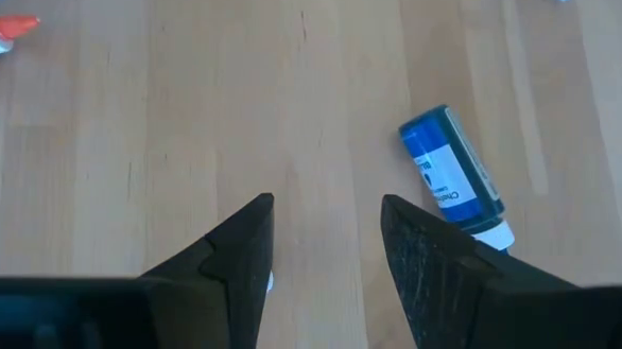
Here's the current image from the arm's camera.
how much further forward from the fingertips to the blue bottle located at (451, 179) About 97 mm.
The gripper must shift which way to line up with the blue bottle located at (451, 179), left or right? Right, as far as I can tell.
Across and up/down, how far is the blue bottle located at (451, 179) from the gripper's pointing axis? You'd move 87 mm right and 31 mm down.
